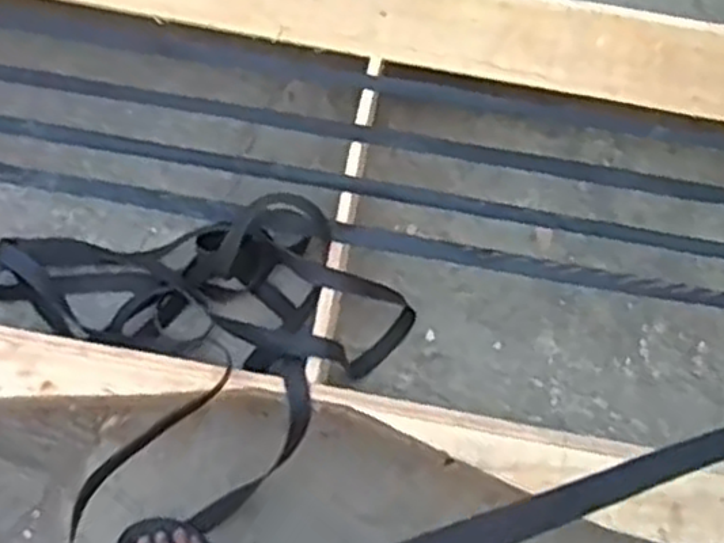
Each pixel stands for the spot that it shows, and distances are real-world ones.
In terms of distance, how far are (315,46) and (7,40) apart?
525 millimetres

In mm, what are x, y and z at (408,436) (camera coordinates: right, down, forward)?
(63, 207, 1213)

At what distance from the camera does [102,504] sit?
134.1cm

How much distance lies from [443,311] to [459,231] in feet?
0.413

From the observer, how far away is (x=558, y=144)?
1433 mm

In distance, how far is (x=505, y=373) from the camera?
1373mm

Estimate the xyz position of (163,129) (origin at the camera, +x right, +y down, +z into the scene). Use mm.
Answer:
(-321, -236, 1425)

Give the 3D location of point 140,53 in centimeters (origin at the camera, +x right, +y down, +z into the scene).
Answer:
(-35.9, -35.7, 140.5)

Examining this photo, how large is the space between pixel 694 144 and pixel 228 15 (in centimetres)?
76.5

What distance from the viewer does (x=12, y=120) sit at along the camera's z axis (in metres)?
1.365

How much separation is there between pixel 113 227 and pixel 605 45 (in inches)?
31.99

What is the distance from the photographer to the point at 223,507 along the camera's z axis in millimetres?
1335

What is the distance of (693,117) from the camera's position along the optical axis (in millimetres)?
1298

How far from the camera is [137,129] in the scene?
1414 mm

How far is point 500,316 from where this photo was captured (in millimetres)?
1383

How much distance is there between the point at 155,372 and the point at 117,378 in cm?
4.8

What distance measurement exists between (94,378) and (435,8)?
0.721 metres

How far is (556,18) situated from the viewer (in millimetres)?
1307
